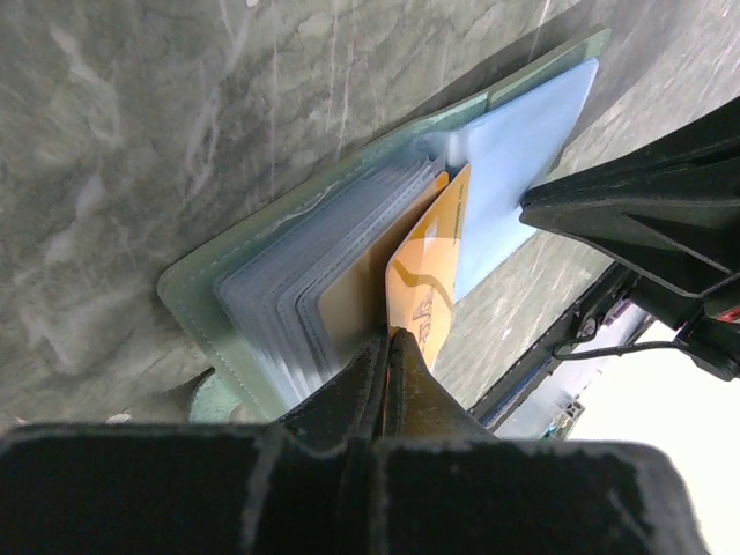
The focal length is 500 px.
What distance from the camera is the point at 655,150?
0.168m

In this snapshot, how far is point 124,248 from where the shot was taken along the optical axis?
0.104 m

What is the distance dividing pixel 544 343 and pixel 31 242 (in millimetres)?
394

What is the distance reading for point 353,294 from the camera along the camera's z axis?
126 millimetres

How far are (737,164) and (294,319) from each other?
0.467 feet

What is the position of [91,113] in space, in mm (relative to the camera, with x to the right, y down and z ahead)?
(-45, -27, 86)

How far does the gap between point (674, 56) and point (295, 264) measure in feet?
0.774

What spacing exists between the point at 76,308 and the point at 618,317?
0.513 m

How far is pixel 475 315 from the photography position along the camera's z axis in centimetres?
26.4

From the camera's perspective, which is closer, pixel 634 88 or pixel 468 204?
pixel 468 204

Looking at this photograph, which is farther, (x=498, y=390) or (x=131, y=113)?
(x=498, y=390)

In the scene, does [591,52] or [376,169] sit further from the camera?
[591,52]

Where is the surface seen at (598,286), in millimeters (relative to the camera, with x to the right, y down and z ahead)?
(205, 8, 431)

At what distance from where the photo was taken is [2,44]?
74mm

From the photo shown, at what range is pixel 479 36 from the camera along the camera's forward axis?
135 millimetres

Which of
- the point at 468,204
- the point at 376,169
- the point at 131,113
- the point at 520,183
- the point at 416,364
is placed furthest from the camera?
the point at 520,183

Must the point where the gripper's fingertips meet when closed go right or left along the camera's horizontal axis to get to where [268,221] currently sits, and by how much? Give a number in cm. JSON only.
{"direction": "left", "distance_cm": 3.1}

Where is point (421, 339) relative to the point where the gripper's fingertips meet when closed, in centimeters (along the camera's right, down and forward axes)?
(0.9, 0.1, 1.0)

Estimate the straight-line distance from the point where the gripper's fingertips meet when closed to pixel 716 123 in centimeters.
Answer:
12.9

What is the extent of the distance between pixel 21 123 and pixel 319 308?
64mm

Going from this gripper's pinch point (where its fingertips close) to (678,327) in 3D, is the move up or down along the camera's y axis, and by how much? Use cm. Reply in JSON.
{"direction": "down", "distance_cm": 2.7}

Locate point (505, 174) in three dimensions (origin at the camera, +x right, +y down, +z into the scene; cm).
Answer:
(4.8, -3.6, 17.2)

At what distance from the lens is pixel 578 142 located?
0.728 ft

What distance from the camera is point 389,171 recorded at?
13.4 cm

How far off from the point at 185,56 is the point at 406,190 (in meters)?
0.060

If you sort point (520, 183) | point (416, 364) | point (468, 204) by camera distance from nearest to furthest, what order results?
point (416, 364)
point (468, 204)
point (520, 183)

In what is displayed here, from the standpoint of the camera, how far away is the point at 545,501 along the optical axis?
30 mm
